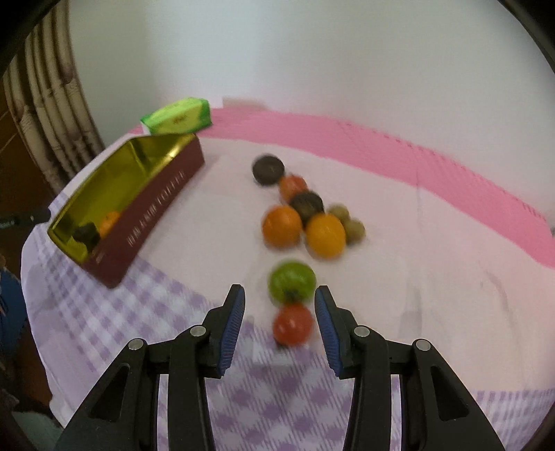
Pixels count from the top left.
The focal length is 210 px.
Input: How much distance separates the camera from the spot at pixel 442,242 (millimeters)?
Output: approximately 201 millimeters
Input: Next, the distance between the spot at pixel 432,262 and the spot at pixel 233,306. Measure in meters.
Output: approximately 0.209 meters
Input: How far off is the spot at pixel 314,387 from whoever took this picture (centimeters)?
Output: approximately 13.0 centimeters
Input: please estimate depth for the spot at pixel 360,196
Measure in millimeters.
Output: approximately 250 millimeters
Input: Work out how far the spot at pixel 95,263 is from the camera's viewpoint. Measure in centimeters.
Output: approximately 14.7 centimeters
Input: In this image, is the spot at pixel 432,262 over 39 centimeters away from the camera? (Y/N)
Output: N
